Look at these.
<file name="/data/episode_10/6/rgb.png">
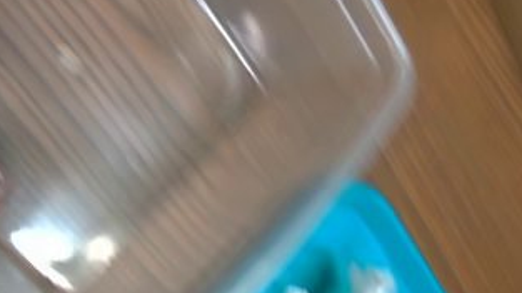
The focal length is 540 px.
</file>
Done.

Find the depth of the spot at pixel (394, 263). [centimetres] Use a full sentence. The estimated depth of the spot at pixel (394, 263) from the camera is 37.2 cm.
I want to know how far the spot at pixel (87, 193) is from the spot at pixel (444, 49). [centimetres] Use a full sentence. Going straight from the spot at pixel (87, 193) to the spot at pixel (444, 49) covers 28.0 cm.
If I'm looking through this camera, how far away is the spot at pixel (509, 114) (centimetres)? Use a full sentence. The spot at pixel (509, 114) appears at a camera distance of 45.2 cm.
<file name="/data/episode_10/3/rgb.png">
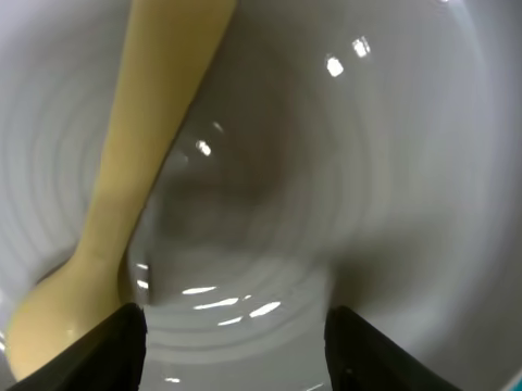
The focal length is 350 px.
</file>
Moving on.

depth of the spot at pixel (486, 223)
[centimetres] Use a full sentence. The spot at pixel (486, 223) lies at roughly 9.0 cm from the camera.
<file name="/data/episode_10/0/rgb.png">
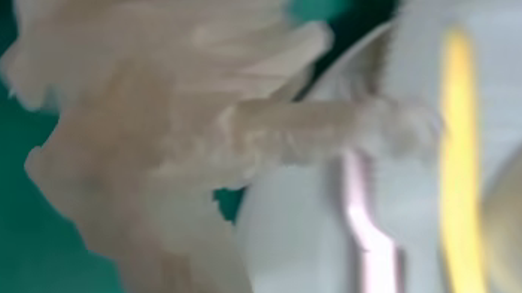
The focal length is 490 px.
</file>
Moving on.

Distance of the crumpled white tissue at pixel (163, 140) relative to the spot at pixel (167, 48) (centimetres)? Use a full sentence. As the crow flies, the spot at pixel (167, 48) to the crumpled white tissue at pixel (163, 140) is 2.6 cm.
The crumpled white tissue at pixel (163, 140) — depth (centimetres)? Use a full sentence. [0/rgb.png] Along the camera's viewing axis, the crumpled white tissue at pixel (163, 140) is 12.0 cm out.
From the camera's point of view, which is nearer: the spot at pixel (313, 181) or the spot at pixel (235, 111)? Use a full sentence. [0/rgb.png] Of the spot at pixel (313, 181) and the spot at pixel (235, 111), the camera is closer to the spot at pixel (235, 111).
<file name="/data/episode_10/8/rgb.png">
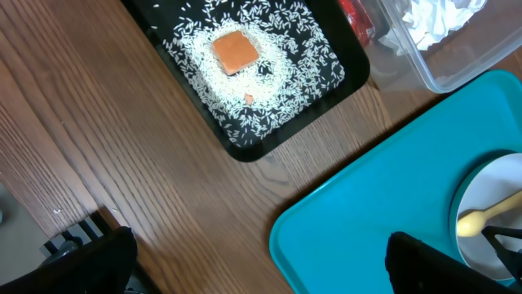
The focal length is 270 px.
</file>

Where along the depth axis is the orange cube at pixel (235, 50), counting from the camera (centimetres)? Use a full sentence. The range from the camera to the orange cube at pixel (235, 50) is 28.1 cm.
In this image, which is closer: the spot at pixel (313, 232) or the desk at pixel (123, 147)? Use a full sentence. Checking the spot at pixel (313, 232) against the desk at pixel (123, 147), the one with less depth is the desk at pixel (123, 147).
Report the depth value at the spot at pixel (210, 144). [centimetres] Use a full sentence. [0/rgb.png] Relative to the camera, the spot at pixel (210, 144) sits at a depth of 12.6 cm.
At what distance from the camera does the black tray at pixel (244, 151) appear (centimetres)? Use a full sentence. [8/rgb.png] Along the camera's viewing axis, the black tray at pixel (244, 151) is 31.7 cm out.
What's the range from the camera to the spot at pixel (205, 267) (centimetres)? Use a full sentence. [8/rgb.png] The depth of the spot at pixel (205, 267) is 32.8 cm.
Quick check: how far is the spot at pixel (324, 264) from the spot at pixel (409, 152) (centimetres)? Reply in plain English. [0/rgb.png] Straight-line distance, the spot at pixel (324, 264) to the spot at pixel (409, 152): 5.3 cm.
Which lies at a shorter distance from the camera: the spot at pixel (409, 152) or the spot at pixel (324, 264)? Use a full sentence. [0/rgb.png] Depth-wise, of the spot at pixel (409, 152) and the spot at pixel (324, 264), the nearer is the spot at pixel (409, 152).
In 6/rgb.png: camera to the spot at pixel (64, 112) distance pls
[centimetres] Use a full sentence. The spot at pixel (64, 112) lies at roughly 25.8 cm from the camera.
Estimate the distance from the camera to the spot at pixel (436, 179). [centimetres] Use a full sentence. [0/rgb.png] The distance from the camera to the spot at pixel (436, 179) is 15.4 cm.
